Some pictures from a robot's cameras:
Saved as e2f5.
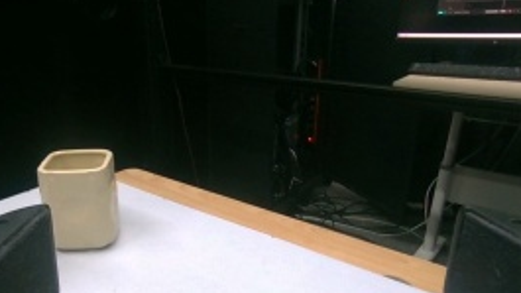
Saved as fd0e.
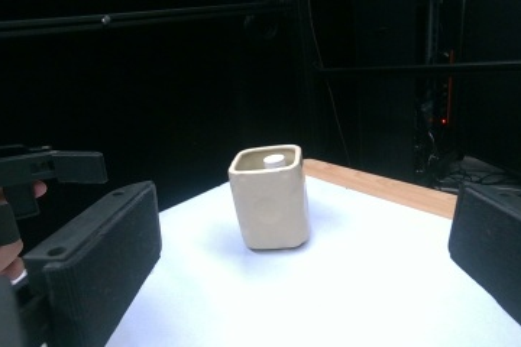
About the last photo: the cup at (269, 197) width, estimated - 8.3 cm.
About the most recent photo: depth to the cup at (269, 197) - 35.0 cm.
